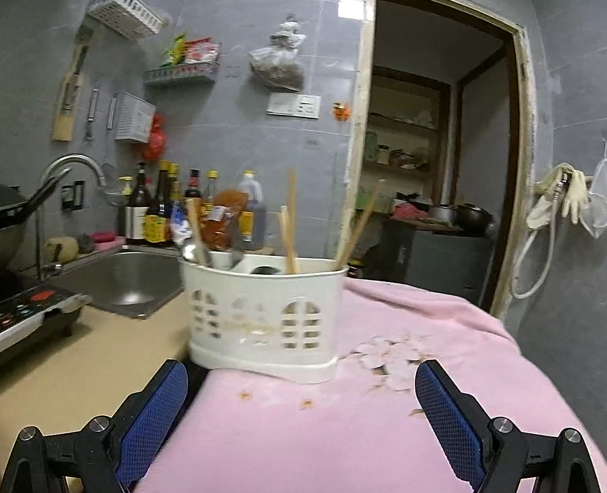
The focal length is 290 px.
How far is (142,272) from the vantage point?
748 millimetres

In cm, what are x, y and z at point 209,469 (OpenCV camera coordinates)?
(-7.0, 16.3, 15.9)

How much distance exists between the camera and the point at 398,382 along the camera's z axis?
300 mm

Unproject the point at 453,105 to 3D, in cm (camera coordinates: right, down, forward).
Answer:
(118.4, -116.9, 190.9)

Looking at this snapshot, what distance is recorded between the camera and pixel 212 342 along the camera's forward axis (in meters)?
0.306

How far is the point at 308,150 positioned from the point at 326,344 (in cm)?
76.9

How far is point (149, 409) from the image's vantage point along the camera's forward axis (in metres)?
0.071

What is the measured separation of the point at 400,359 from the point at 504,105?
1.653 meters

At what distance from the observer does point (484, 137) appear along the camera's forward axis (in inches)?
58.53

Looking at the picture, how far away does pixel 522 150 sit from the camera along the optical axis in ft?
2.945

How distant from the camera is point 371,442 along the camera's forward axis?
0.678ft

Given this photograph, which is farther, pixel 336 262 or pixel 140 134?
pixel 140 134

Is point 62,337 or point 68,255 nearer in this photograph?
point 62,337

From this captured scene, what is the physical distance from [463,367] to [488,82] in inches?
73.61

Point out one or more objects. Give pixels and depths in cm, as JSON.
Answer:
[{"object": "open doorway", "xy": [434, 152], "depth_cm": 208.5}, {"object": "beige counter", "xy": [74, 365], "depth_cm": 22.8}, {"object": "metal spoon", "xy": [191, 249], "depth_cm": 31.1}, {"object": "steel sink", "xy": [127, 284], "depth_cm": 73.4}, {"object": "white plastic utensil caddy", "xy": [266, 315], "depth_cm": 28.2}, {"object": "pink flowered cloth", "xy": [321, 459], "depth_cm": 18.5}]

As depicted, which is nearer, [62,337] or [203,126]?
[62,337]

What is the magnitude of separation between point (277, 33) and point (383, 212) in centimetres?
159.0

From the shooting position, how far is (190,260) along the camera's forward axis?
300 mm
